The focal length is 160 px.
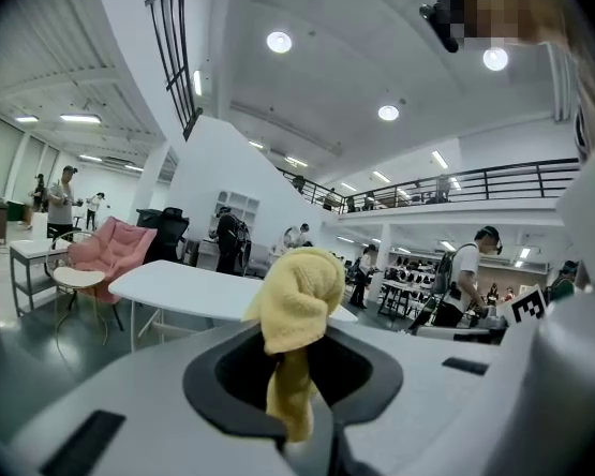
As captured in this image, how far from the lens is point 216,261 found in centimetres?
306.0

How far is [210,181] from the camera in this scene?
3267 millimetres

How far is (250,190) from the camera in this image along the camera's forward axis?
12.136 ft

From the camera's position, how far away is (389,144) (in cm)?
513.0

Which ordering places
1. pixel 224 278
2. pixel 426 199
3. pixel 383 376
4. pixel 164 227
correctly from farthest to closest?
pixel 426 199
pixel 164 227
pixel 224 278
pixel 383 376

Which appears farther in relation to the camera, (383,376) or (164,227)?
(164,227)

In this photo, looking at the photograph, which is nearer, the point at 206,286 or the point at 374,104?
the point at 206,286

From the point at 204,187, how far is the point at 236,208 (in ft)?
2.889

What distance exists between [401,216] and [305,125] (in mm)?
5242

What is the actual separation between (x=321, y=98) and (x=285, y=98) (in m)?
1.285

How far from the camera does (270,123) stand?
634.3 cm

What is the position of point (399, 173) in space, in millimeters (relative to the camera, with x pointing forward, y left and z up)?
(6787, -4876, 3094)

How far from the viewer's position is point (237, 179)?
3.541m

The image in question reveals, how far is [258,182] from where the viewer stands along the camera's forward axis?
3.805 meters

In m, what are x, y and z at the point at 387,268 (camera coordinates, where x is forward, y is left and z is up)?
(4.693, -2.824, -0.950)

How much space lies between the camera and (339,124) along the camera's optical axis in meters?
5.523

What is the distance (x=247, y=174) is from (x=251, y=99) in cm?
405.3

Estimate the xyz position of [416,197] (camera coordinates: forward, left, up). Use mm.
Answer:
(4274, -3625, 1224)

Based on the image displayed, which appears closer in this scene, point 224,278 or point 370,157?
point 224,278

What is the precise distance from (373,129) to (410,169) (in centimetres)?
262.3

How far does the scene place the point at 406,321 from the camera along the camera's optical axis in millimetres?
3083

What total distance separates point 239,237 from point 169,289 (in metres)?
2.194

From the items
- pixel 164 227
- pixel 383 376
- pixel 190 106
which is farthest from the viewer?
pixel 190 106
